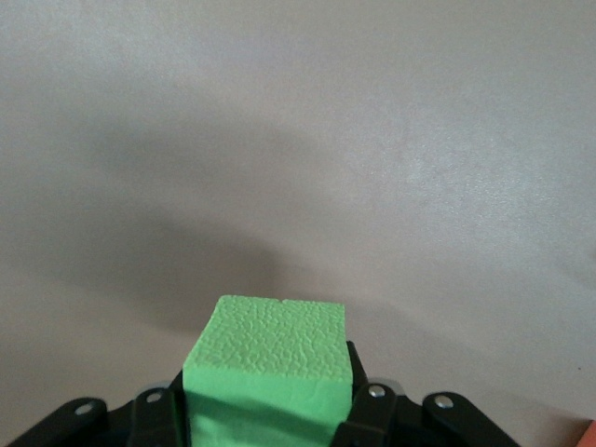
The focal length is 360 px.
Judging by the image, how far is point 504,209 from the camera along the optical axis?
220mm

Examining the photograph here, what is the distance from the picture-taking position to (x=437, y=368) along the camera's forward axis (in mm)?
242

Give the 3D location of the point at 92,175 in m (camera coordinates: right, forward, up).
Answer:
(-0.131, 0.226, 0.031)

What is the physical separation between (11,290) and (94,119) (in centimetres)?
13.1

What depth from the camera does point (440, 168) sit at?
0.22 m

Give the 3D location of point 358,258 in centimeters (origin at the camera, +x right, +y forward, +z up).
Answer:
(3.7, 22.9, -2.1)

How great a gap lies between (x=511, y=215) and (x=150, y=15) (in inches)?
9.71

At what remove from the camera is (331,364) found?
0.13 m

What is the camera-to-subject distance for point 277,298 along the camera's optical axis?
0.24 meters

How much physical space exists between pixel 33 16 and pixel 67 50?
0.085ft

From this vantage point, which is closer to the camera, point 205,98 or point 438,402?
point 438,402

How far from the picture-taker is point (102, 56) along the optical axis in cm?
21.2

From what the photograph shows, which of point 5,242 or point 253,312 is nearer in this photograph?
point 253,312

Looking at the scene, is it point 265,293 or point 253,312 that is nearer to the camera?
point 253,312

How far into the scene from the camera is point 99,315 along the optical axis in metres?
0.24

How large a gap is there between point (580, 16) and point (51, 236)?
342 millimetres

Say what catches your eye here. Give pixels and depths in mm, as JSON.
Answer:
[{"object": "green block", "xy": [271, 367], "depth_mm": 124}]

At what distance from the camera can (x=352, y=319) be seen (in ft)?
0.78
